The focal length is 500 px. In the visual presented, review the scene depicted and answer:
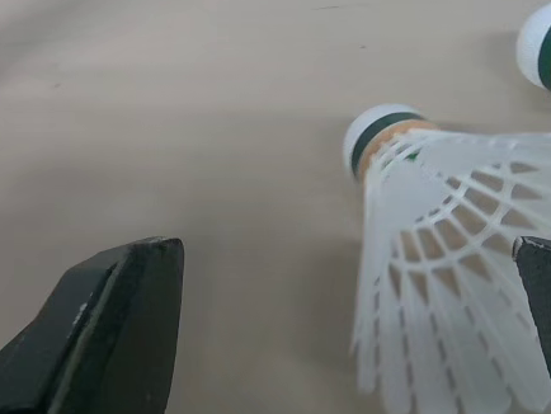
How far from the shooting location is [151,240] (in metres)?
0.086

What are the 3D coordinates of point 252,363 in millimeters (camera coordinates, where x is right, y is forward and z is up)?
(-5, 118, -37)

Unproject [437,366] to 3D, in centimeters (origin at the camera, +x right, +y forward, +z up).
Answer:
(3.6, 10.7, -3.5)

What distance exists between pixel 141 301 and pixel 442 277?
0.250 ft

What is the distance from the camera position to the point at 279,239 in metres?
0.144

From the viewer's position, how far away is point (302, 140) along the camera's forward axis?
167 mm

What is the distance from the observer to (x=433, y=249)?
4.88 inches

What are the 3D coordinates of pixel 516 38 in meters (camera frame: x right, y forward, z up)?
(0.086, 0.170, 0.060)

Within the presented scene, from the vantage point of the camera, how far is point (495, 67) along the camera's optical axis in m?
0.164

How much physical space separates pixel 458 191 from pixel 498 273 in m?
0.024

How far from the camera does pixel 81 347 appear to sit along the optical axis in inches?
2.38

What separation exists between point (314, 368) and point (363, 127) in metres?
0.072

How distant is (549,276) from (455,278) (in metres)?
0.033

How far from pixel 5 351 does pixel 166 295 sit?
0.097ft

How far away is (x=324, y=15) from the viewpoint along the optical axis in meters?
0.210

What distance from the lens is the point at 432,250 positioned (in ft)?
0.406

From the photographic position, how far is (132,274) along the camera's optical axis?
0.074 meters

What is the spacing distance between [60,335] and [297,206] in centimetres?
9.6
